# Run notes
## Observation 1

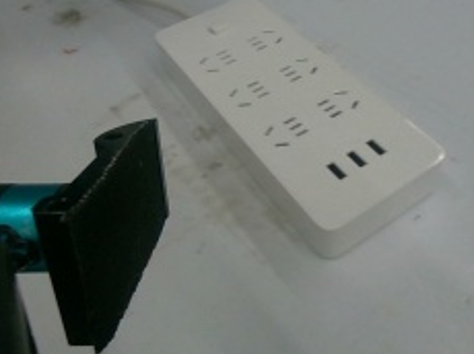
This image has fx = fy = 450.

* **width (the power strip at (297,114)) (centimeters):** 9.0
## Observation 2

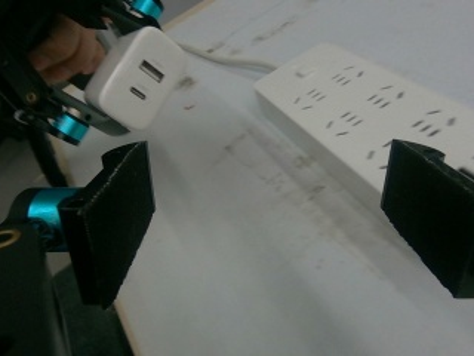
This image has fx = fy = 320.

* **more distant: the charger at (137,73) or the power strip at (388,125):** power strip
